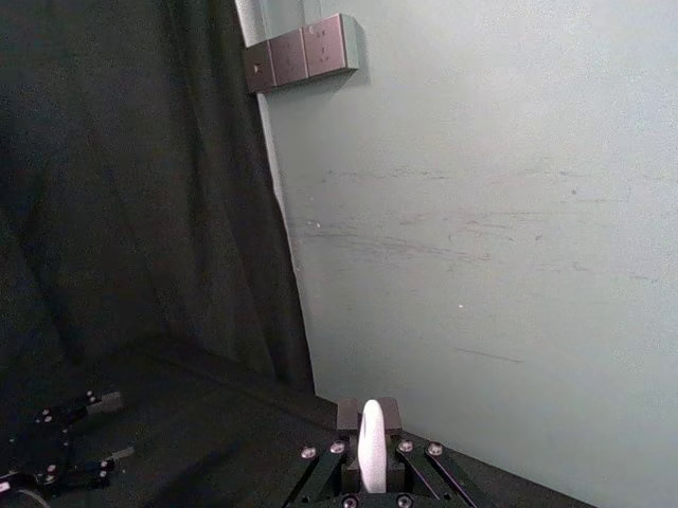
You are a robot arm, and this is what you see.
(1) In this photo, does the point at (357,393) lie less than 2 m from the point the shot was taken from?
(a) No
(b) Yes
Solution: b
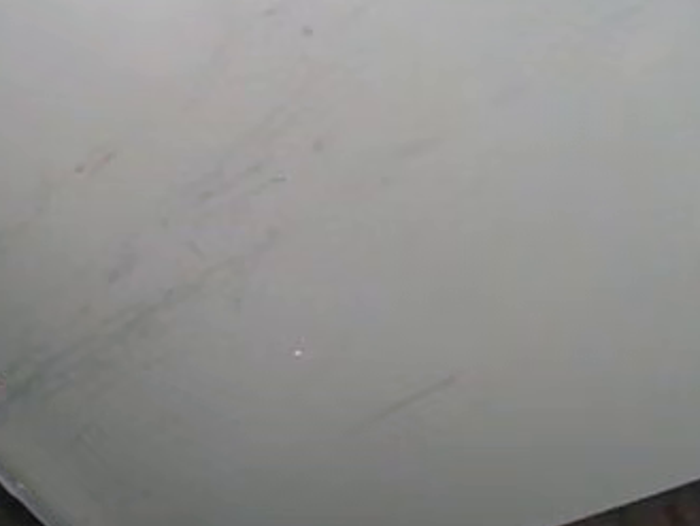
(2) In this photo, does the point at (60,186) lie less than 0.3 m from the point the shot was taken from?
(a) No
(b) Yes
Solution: a
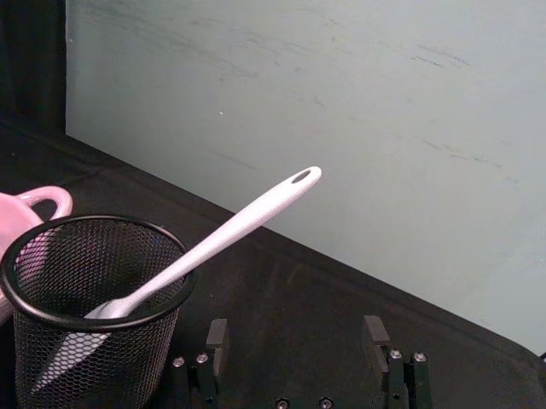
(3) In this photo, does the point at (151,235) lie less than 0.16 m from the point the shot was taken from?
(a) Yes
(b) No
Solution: b
